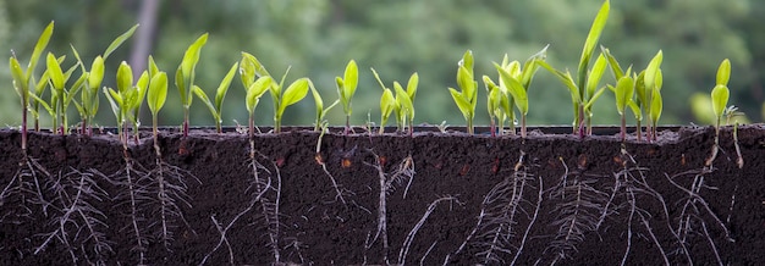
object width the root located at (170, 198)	0.03 metres.
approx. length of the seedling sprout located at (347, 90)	0.07 metres.
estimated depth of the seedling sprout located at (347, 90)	1.28 metres.
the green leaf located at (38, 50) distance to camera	1.25 metres.
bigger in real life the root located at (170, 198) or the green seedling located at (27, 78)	The green seedling.
